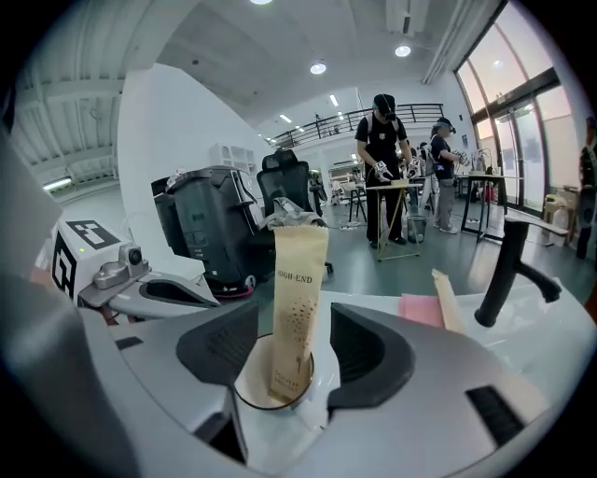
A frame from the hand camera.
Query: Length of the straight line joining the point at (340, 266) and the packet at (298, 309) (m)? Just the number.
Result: 1.22
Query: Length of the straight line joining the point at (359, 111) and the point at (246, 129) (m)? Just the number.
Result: 4.04
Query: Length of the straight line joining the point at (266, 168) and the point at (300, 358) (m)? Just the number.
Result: 1.44
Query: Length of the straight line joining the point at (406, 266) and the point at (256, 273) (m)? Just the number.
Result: 1.28
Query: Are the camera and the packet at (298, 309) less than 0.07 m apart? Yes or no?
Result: No
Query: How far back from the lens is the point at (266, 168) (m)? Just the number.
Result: 1.28
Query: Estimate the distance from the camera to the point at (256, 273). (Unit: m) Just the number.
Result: 1.18
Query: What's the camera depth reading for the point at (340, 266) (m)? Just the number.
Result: 1.25
